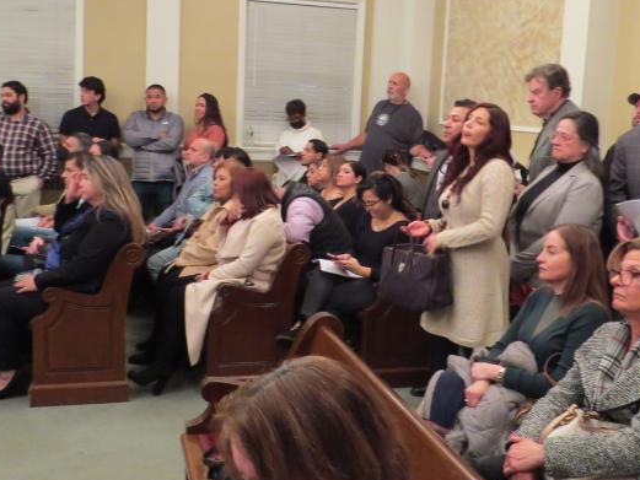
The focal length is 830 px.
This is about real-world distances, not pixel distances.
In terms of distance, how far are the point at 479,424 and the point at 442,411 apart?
279 millimetres

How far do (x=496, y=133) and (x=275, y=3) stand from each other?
15.4 ft

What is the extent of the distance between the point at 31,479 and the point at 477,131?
2274 mm

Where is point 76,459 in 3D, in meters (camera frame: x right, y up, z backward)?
(-0.97, -0.88, -3.34)

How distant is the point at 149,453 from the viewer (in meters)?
3.41

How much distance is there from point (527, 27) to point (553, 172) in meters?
2.89

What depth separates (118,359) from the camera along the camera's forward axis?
3988 millimetres

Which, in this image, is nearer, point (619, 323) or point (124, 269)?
point (619, 323)

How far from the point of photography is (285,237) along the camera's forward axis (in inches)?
165

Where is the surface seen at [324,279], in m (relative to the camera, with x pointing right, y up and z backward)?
(0.03, -0.20, -4.31)

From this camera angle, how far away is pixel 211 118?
7.23m

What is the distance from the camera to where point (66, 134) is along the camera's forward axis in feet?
23.5

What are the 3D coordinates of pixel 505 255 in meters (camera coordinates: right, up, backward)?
(0.83, -0.07, -3.68)

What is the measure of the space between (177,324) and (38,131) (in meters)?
3.61

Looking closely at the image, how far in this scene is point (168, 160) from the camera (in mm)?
7319

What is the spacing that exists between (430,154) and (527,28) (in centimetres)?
135

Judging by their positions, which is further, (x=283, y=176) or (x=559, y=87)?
(x=283, y=176)

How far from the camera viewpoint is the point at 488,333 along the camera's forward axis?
145 inches

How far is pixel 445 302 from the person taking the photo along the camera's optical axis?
374cm

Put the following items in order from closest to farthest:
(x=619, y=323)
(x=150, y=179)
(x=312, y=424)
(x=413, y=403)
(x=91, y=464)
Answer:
(x=312, y=424) → (x=619, y=323) → (x=91, y=464) → (x=413, y=403) → (x=150, y=179)

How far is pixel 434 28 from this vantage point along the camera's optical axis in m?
7.84

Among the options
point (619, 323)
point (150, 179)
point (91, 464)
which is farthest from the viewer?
point (150, 179)

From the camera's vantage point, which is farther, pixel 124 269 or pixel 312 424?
pixel 124 269
